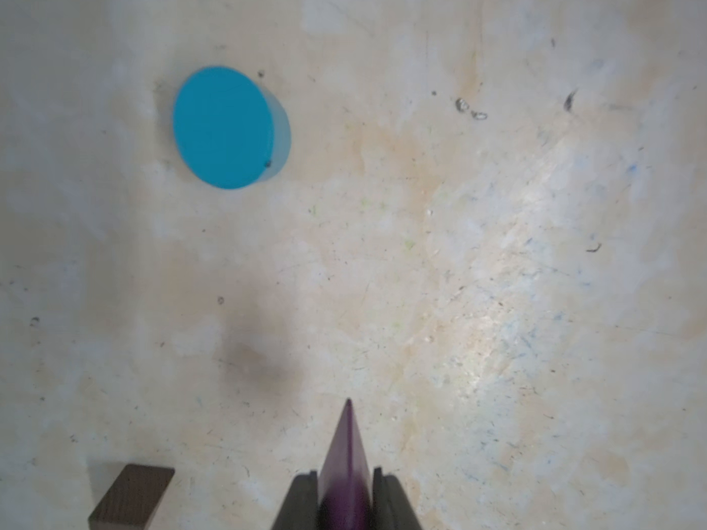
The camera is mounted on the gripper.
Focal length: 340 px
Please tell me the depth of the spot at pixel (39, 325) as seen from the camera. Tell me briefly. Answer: I'd say 5.4 in.
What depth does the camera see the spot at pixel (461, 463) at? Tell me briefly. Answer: Depth: 6.5 in.
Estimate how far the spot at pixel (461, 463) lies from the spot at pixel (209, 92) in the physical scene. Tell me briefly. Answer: I'd say 7.0 in.
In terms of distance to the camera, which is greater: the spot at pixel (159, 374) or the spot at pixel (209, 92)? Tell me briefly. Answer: That would be the spot at pixel (159, 374).
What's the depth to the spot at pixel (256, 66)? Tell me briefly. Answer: Approximately 4.6 in.
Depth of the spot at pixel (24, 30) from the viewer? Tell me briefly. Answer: Looks like 4.3 in.
